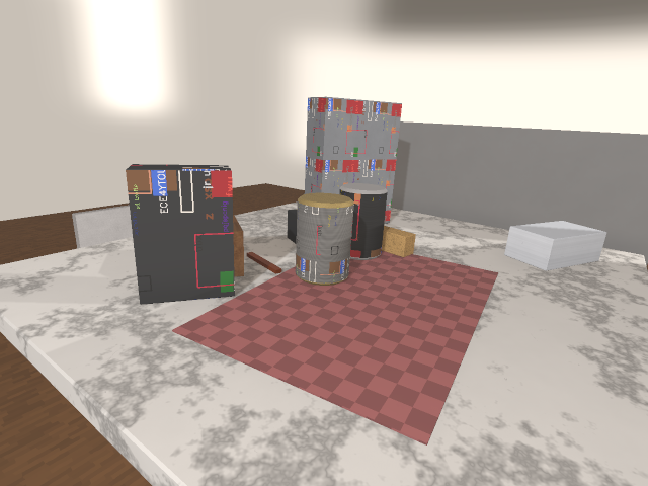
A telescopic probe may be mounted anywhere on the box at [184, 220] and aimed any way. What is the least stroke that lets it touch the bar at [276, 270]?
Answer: 6.4 cm
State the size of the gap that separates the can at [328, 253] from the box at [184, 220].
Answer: 8.5 cm
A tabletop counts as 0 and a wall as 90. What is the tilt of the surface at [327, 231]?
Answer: 90 degrees
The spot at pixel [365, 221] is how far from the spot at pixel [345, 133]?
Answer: 22.0 cm
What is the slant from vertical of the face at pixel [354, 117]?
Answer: 0 degrees
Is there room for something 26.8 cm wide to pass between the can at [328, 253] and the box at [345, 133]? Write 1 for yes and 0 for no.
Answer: 0
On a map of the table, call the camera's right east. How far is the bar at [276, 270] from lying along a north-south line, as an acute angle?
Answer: 40 degrees
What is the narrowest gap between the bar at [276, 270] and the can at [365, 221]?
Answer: 11.3 cm
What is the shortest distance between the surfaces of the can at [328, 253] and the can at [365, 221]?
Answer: 4.5 cm
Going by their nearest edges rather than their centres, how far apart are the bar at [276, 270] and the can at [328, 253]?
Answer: 2.0 cm
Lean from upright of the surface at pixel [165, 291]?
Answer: 0 degrees
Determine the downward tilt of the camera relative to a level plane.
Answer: 18 degrees
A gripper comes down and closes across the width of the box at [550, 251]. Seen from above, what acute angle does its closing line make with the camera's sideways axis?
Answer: 63 degrees
